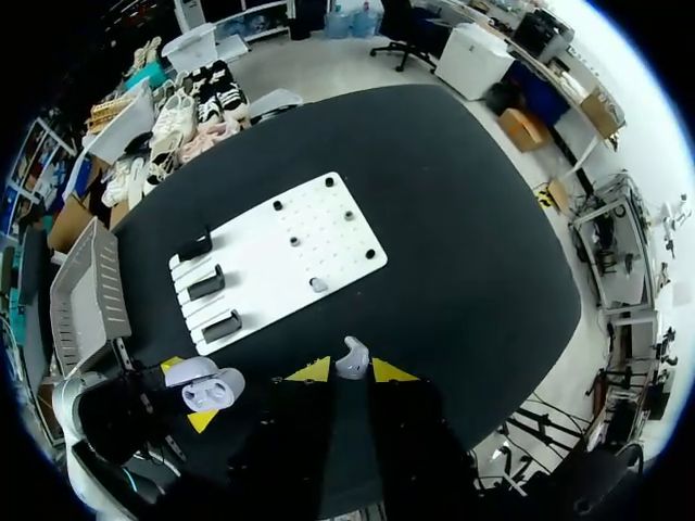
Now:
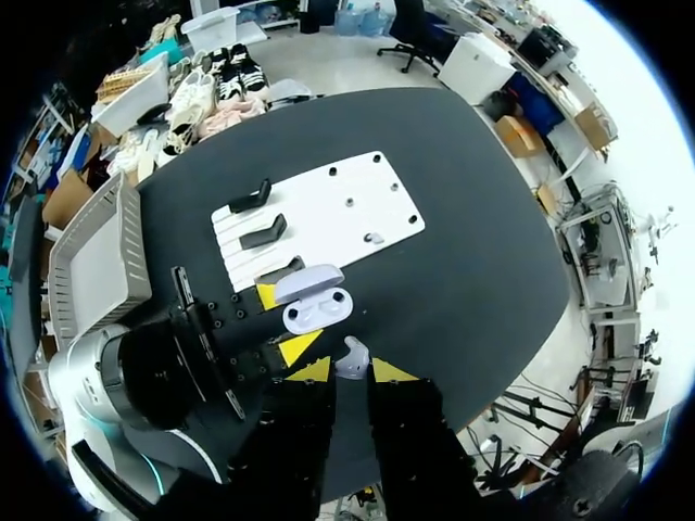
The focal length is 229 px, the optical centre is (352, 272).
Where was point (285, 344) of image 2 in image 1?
[191, 416]
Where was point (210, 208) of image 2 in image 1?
[169, 253]
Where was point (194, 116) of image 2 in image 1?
[174, 143]
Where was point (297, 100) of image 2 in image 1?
[286, 110]
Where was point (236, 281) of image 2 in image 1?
[191, 328]
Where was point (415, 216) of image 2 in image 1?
[372, 250]
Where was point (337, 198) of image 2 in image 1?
[281, 237]
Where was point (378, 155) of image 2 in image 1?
[330, 178]
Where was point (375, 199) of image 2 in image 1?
[324, 233]
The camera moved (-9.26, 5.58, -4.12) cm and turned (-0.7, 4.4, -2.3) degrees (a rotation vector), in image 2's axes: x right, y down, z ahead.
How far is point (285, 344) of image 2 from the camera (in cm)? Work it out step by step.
Match in image 1: (191, 416)
Lens distortion: too large to triangulate
Estimated depth ≈ 15.4 cm
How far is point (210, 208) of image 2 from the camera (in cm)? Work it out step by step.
Match in image 1: (169, 253)
Lens distortion: too large to triangulate
Estimated depth ≈ 30.5 cm
